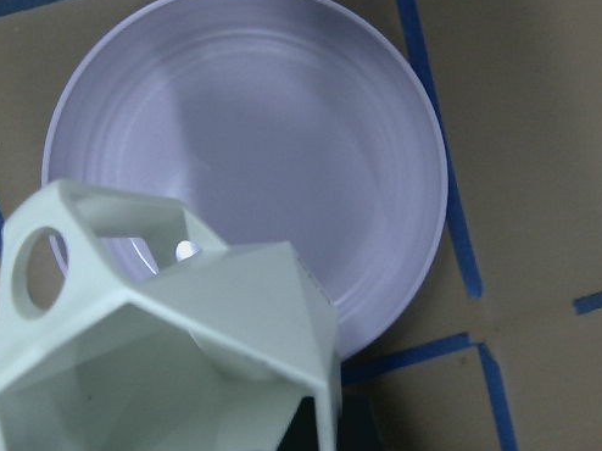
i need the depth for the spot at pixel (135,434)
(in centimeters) 19.1cm
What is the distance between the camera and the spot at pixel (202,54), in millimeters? 281mm
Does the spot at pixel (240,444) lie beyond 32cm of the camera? no
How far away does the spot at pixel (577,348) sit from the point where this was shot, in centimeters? 33.3cm
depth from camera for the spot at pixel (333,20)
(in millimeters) 273mm
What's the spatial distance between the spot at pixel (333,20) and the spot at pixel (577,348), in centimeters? 23.3cm
